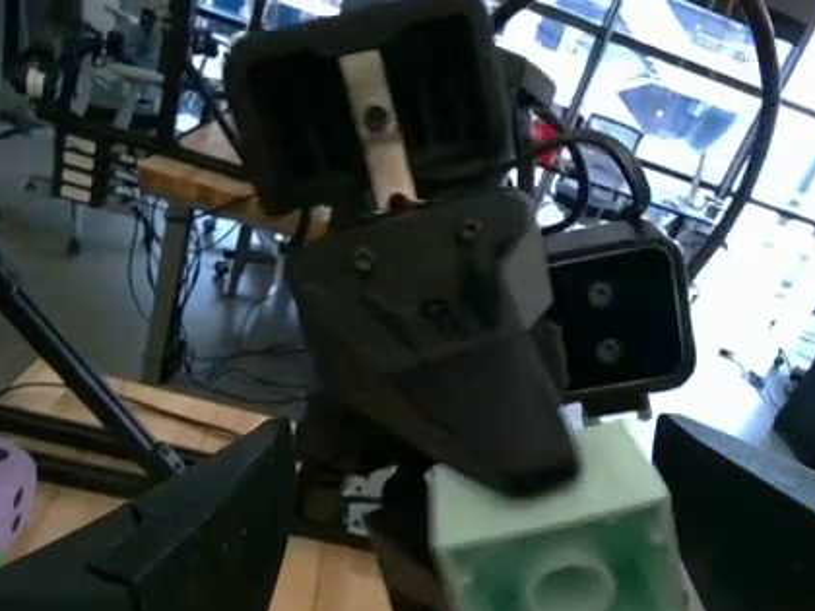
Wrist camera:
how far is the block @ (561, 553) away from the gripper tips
It's 0.029m.
